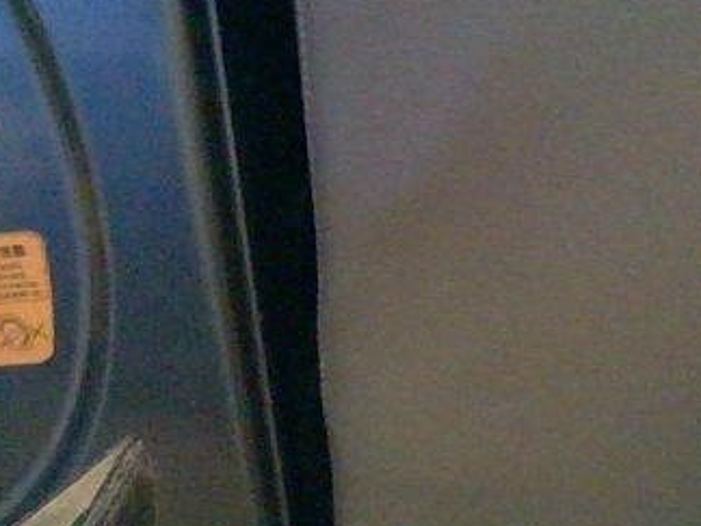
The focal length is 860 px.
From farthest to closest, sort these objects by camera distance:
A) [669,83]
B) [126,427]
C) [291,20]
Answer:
1. [126,427]
2. [291,20]
3. [669,83]

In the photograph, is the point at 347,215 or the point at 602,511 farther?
the point at 602,511

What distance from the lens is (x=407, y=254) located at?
30.7cm

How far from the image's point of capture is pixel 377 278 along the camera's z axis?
316 mm

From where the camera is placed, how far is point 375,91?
279 millimetres

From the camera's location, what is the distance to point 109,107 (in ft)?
0.928

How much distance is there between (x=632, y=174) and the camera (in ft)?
0.907

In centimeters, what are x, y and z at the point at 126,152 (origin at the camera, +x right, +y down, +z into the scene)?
(-7.3, -3.7, 29.0)

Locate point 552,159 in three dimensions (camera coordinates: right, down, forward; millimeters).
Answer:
(66, -34, 278)

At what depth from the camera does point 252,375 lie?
1.118 ft

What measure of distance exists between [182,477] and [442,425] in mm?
109

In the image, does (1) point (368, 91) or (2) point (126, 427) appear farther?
(2) point (126, 427)

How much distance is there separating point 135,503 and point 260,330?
0.789 ft

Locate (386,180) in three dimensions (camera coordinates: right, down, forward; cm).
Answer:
(1.2, -2.8, 29.5)

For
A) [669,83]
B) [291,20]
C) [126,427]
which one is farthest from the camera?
[126,427]

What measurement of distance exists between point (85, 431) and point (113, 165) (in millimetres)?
121

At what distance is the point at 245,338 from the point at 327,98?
0.332 feet

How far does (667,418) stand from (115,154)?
0.223 metres

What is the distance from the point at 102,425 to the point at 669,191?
23.4 cm

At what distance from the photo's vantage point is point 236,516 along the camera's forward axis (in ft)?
1.210

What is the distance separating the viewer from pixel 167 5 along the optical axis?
264 mm

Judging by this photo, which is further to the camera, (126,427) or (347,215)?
(126,427)

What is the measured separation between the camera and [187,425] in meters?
0.347
